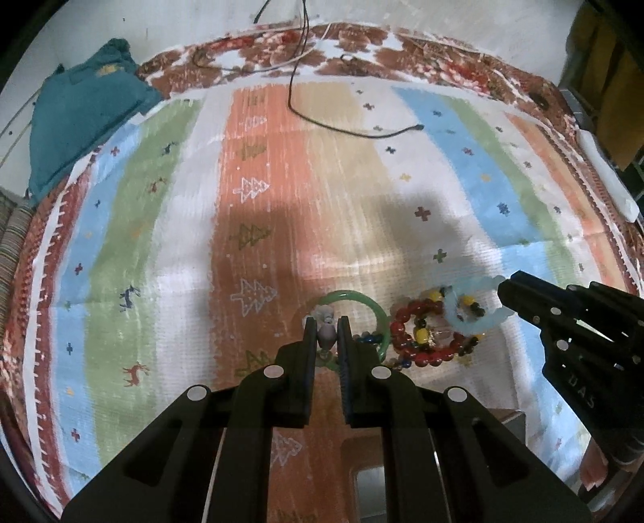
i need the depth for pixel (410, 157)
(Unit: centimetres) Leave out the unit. 30.2
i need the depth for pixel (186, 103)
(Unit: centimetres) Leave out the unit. 34.3
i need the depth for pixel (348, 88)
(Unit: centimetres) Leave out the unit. 37.6
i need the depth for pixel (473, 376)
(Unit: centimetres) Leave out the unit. 19.2
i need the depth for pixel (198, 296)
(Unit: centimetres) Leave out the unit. 20.7
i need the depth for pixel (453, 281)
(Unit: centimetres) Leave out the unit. 23.0
